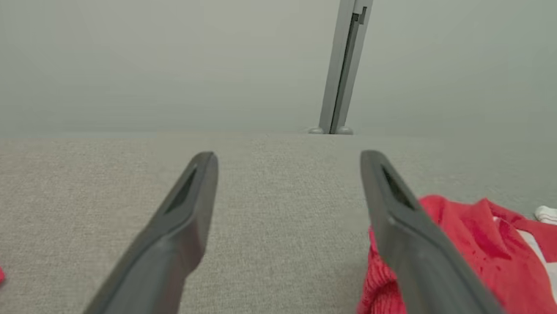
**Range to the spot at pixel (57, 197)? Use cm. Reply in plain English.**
Maybe 31.2 centimeters.

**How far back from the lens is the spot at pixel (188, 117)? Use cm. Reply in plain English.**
Around 73.0 centimeters.

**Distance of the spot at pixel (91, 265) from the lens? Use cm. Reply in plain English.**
Roughly 25.6 centimeters.

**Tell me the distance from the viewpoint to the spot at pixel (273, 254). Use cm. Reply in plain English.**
The camera is 27.8 centimeters from the spot at pixel (273, 254).

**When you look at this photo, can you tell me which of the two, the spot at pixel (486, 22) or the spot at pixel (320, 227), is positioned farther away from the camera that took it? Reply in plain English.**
I think the spot at pixel (486, 22).

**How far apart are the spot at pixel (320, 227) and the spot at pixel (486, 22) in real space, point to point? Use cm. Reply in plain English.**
roughly 68.1 centimeters

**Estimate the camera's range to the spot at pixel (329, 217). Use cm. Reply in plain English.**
Depth: 31.9 centimeters.

